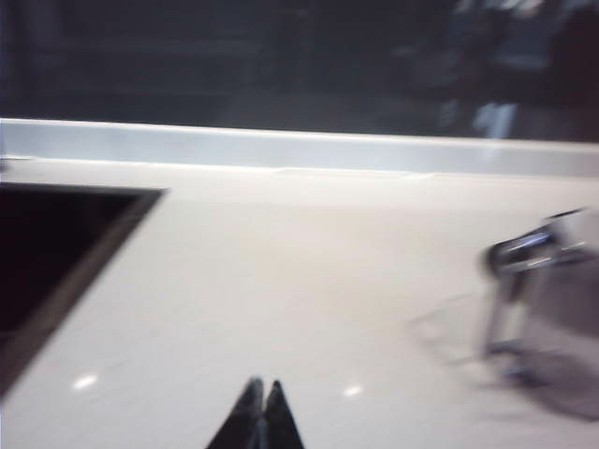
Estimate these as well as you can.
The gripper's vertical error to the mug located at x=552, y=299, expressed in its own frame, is 7.2 cm down.
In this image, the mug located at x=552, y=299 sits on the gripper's right.
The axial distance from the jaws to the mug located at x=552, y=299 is 12.5 cm.
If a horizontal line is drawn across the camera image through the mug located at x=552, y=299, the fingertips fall below it.
